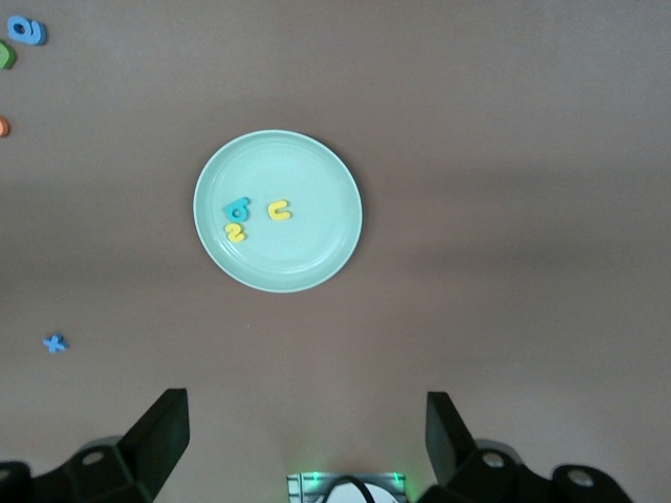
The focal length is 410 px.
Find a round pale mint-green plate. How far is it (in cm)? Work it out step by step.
Position in the image: (291, 254)
Edges: (194, 211), (361, 211)
Apparent span = 361 − 194 = 167 px
Physical span ≈ 19.7 cm
Depth = focal length × physical span / apparent span = 410 × 19.7 / 167 = 48.4 cm
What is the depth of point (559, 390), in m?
0.598
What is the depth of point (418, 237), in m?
0.513
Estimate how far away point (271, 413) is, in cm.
62.2
